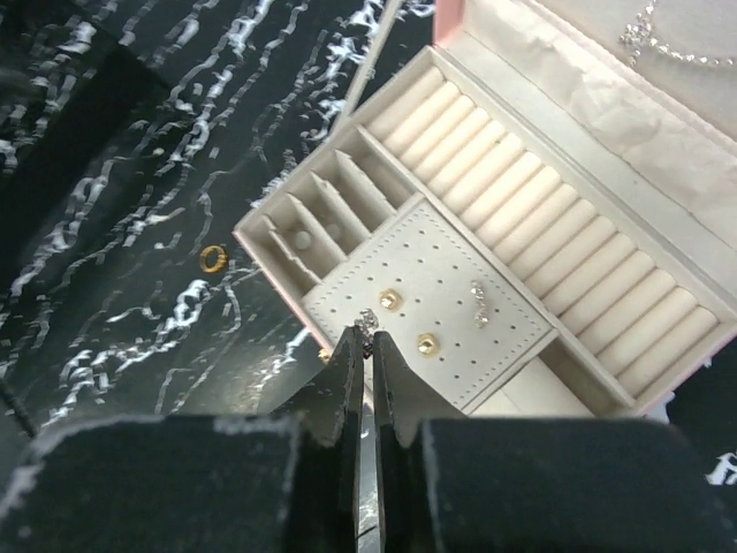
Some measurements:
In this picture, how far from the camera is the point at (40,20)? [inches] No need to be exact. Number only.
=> 19
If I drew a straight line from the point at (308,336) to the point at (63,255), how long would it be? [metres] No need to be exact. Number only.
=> 0.26
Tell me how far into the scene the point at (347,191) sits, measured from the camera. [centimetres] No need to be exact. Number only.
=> 31
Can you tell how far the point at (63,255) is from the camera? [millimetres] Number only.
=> 421
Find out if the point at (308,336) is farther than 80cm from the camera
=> No
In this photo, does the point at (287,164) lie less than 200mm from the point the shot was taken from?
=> No
